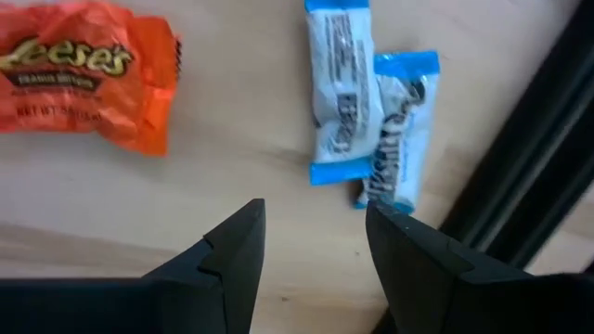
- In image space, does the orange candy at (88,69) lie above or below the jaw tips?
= Above.
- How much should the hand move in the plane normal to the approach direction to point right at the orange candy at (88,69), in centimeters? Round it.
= 8 left / 5 up
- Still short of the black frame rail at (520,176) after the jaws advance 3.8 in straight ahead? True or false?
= False.
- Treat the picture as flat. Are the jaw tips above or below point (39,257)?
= Above.
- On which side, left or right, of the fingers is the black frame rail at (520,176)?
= right
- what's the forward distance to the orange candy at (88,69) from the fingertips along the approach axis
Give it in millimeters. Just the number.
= 16
